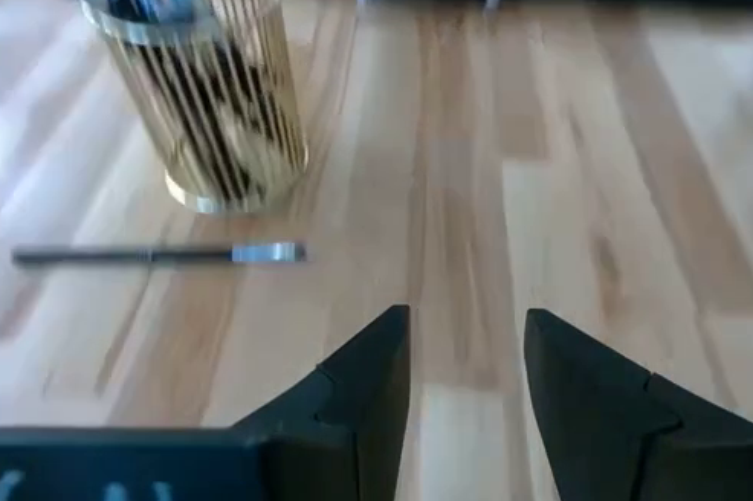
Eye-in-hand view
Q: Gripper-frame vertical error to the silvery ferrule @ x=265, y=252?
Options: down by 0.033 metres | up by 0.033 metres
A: down by 0.033 metres
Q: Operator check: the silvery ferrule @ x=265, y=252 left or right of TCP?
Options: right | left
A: left
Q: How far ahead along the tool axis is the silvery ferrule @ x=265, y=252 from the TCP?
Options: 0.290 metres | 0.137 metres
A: 0.137 metres
